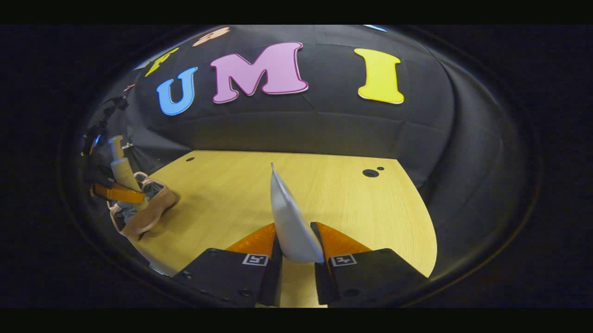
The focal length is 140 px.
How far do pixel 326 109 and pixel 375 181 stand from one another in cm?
30.8

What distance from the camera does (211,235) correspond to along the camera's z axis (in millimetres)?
231

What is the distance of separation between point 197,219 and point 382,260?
37.1cm

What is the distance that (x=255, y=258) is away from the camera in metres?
0.070

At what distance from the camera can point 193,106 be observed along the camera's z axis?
1.443ft

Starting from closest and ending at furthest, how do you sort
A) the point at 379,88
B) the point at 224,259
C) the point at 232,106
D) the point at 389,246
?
the point at 224,259 < the point at 389,246 < the point at 379,88 < the point at 232,106

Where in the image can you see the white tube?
[289,217]

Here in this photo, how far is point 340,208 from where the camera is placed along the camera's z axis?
29.3cm

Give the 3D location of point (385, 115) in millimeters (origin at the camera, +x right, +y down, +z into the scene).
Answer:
(318, -252, 370)

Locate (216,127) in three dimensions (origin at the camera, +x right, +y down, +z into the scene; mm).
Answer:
(-386, -270, 541)

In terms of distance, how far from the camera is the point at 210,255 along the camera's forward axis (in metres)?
0.062

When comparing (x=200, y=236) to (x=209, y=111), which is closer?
(x=200, y=236)

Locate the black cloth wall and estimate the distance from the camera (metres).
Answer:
[324, 125], 0.466 metres

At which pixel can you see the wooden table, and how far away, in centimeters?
[324, 194], 34.0 centimeters

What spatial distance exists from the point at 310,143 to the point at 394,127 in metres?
0.351

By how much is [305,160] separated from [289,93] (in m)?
0.289

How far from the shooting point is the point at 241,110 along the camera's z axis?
464 mm

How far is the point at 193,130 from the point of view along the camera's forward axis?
539mm

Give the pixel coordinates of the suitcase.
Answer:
(143,212)

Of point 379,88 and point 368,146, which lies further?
point 368,146

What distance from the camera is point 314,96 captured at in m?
0.388
